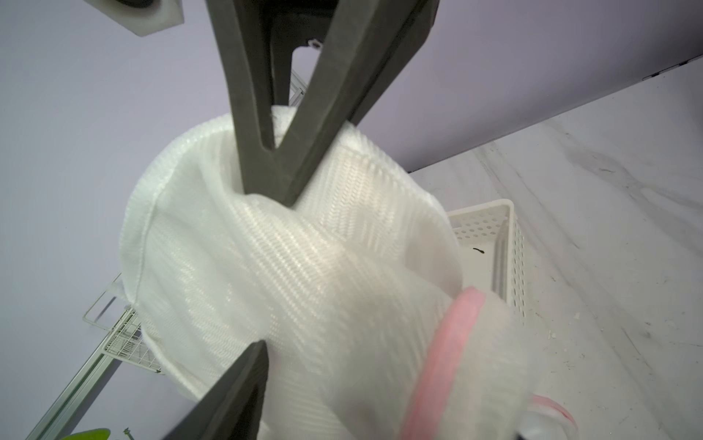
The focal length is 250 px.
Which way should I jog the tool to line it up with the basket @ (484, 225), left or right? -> Right.
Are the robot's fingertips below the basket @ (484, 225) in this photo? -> Yes.
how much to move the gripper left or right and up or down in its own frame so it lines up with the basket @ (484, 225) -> Right: 24.2 centimeters and down: 11.9 centimeters.
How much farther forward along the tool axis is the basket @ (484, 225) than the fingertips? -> 31.5 centimeters.
